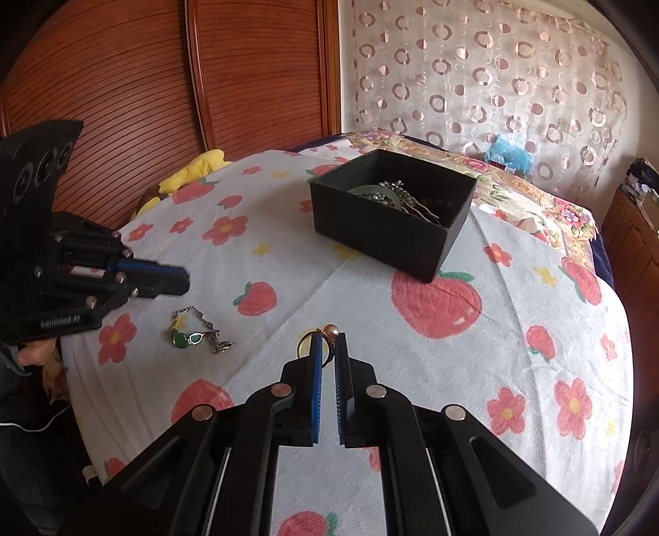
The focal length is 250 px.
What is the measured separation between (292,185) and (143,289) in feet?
0.840

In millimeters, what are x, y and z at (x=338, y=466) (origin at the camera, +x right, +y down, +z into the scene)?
(6, 104, 112)

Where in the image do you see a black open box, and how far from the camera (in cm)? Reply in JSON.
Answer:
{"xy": [391, 215], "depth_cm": 18.1}

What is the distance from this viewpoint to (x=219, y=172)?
0.397 metres

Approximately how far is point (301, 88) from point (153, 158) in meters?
0.753

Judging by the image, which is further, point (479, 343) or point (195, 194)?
point (195, 194)

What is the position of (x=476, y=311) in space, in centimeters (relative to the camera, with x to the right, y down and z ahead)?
(11.9, 2.7, 17.8)

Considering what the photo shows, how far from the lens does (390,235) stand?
0.195 meters

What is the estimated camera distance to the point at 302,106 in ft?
3.367

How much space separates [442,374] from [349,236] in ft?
0.459

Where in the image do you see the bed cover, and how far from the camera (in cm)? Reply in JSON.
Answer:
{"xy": [453, 351], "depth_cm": 15.7}

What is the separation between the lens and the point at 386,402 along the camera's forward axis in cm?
7.4

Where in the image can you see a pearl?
(328,329)

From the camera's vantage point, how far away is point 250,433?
5.9 cm

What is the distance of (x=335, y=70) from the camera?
63.94 inches

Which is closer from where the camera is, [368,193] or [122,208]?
[368,193]

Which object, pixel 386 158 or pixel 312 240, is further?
pixel 386 158

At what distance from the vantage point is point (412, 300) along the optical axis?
190 millimetres

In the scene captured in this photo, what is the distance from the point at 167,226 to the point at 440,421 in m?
0.356

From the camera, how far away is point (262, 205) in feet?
0.982
